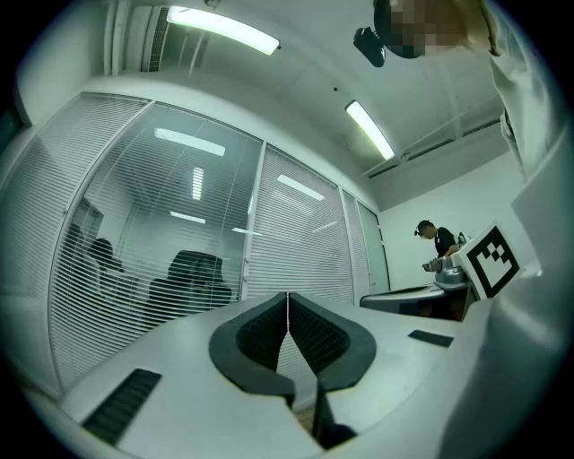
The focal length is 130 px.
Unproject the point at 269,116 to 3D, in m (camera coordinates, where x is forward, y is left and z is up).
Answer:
(1.463, 0.234, 1.451)

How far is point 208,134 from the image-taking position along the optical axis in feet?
2.913

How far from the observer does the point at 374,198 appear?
9.445 ft

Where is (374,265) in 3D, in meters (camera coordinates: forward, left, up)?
(1.750, -1.273, -0.553)

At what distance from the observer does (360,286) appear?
1.365 metres

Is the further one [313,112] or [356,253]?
[313,112]

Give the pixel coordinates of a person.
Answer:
(439, 246)

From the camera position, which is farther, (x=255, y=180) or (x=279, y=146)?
(x=279, y=146)

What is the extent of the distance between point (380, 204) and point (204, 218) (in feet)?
11.896

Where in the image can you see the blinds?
[152, 261]

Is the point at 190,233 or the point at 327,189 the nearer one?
the point at 190,233

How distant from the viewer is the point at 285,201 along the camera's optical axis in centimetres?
114.5

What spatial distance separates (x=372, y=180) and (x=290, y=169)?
10.280ft

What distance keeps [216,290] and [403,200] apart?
3.774 m

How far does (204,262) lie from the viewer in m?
0.653

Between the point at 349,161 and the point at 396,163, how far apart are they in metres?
1.456

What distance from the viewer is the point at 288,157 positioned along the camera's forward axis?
1.385 metres

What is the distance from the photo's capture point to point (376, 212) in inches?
101.46

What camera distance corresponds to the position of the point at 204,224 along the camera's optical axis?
2.323 feet
